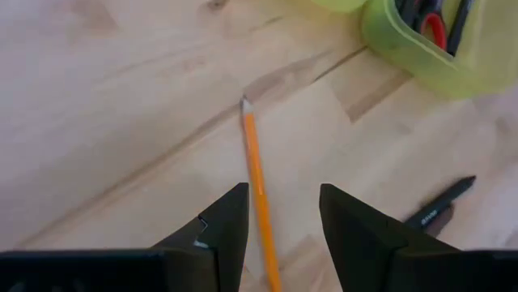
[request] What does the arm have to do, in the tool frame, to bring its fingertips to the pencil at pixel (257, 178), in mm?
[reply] left: 13, down: 24, forward: 63
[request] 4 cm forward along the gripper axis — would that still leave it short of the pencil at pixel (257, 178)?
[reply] yes
